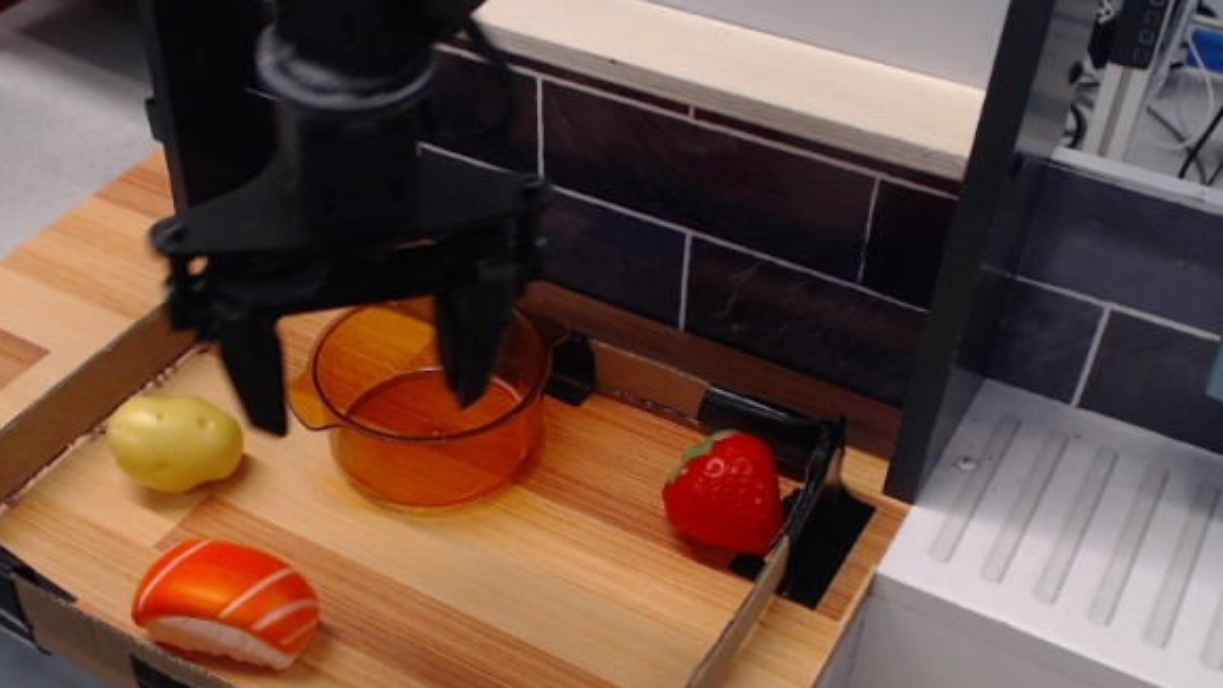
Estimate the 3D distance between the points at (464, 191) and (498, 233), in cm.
1.5
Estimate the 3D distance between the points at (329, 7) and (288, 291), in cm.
8.3
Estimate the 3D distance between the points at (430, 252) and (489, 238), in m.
0.017
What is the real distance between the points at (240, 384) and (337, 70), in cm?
9.6
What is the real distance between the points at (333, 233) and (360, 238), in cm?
0.7
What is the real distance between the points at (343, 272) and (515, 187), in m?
0.050
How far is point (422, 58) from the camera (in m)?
0.293
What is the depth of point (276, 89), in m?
0.285
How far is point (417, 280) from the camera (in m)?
0.346
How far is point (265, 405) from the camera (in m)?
0.354
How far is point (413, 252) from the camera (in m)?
0.346
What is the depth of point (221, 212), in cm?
32.4
